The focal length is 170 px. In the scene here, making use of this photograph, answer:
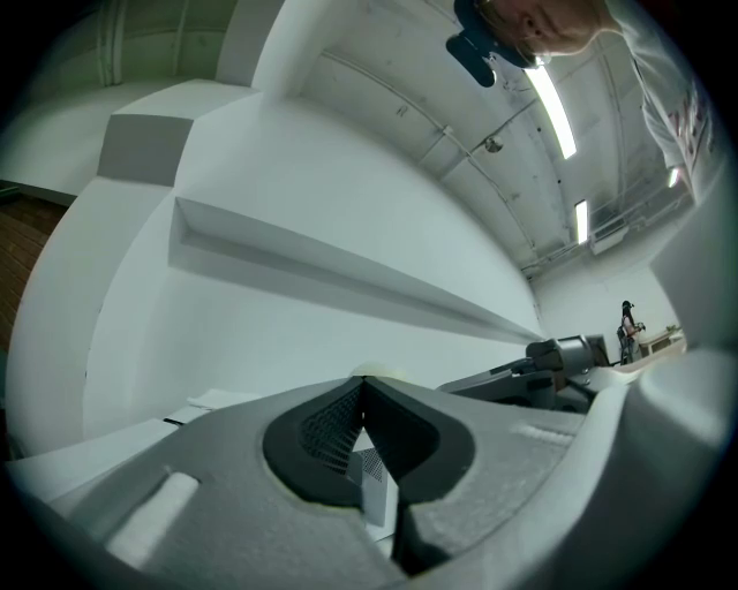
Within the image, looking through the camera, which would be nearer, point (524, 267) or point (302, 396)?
point (302, 396)

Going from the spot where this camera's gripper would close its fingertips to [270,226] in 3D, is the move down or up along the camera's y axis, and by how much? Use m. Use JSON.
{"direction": "up", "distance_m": 0.257}

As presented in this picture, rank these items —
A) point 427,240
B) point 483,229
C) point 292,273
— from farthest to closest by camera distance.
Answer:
1. point 483,229
2. point 427,240
3. point 292,273

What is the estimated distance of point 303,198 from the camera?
562mm

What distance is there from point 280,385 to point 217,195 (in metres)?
0.612

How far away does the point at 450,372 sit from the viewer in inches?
34.96

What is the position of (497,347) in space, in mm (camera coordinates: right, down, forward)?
(1223, 508, 1374)

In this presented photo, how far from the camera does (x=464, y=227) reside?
58.63 inches

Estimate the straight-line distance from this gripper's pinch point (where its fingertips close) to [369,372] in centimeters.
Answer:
57.9

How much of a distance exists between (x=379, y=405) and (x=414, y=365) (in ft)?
2.508

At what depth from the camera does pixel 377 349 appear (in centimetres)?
69.2

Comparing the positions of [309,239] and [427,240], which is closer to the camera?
[309,239]

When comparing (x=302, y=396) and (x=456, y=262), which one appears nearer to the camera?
(x=302, y=396)

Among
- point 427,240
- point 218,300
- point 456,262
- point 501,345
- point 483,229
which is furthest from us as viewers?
point 483,229

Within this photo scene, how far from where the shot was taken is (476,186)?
5.912ft

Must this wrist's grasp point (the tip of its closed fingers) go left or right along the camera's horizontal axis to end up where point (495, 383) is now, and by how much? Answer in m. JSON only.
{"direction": "right", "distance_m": 0.096}

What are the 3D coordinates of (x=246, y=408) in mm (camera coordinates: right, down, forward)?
(-54, 52, 60)

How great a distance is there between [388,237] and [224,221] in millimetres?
616

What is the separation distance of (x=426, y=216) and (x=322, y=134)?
0.844 m

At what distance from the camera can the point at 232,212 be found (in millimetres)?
404

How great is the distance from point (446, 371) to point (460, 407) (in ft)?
3.230

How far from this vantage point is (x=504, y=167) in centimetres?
160.7

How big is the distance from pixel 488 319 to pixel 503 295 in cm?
39.9

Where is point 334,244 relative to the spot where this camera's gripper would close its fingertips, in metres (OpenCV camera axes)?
(-0.115, -0.216, 0.452)

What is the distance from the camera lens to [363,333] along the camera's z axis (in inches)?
26.97

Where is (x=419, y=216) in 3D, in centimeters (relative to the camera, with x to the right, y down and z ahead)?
(32.2, -48.2, 100.5)

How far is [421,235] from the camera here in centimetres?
91.5
